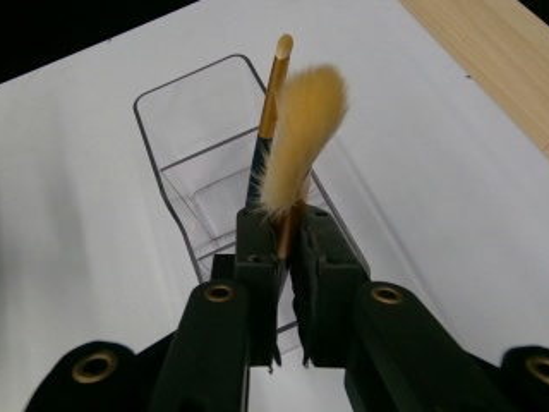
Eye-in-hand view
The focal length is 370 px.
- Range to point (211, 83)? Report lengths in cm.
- 18.9 cm
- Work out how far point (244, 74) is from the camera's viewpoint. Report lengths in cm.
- 18.9 cm
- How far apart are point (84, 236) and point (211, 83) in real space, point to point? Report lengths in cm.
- 15.8 cm
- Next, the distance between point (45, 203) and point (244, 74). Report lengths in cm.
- 20.1 cm
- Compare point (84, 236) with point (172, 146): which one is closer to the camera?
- point (172, 146)
